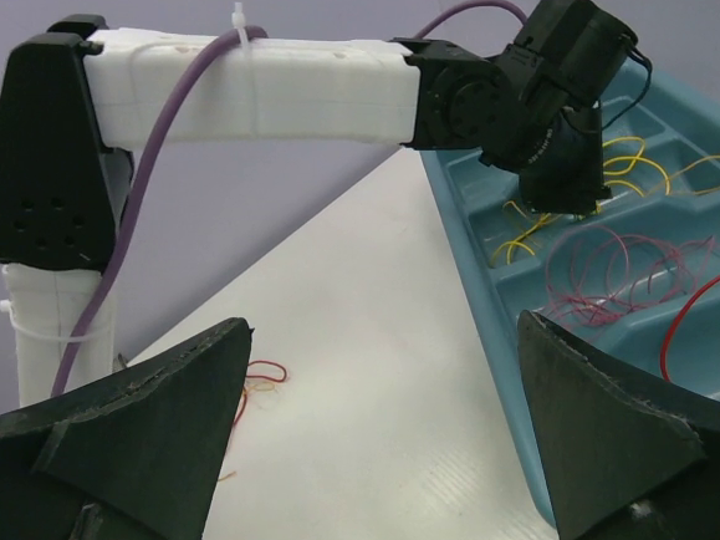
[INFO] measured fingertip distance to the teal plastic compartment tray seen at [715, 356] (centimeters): 33.4
